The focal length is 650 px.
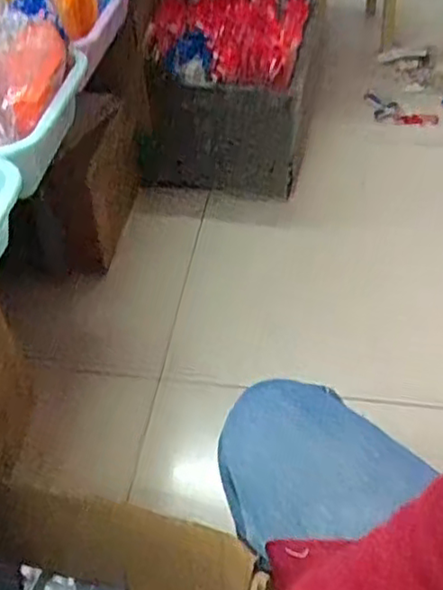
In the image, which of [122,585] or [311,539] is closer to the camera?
[311,539]

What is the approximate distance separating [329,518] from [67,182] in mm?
921

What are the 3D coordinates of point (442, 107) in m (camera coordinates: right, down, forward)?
(0.590, -0.500, 1.758)

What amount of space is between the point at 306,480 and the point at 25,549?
0.453m

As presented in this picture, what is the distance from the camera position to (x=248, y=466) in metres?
0.494

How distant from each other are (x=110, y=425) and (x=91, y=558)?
1.309ft

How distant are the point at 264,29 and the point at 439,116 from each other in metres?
0.639

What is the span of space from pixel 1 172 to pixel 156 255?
2.819 feet

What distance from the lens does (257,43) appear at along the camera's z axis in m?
1.352

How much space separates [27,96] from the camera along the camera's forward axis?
0.663 m

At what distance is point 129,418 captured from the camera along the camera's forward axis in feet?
3.817

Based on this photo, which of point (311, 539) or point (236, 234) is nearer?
point (311, 539)

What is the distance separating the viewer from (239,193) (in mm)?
1583

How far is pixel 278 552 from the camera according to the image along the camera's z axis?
1.556 ft

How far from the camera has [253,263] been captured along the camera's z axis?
68.08 inches

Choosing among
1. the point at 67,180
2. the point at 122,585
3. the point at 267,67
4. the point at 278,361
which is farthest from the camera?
the point at 278,361

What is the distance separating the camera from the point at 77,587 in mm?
765

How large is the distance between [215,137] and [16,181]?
0.911m

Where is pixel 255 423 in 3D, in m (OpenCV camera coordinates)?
(0.026, 0.099, 0.502)

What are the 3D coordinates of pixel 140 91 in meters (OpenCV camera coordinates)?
(-0.175, -0.438, 1.422)

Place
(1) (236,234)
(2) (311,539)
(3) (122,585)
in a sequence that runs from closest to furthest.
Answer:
(2) (311,539) < (3) (122,585) < (1) (236,234)

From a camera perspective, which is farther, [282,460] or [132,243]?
[132,243]

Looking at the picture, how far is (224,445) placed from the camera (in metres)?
0.522
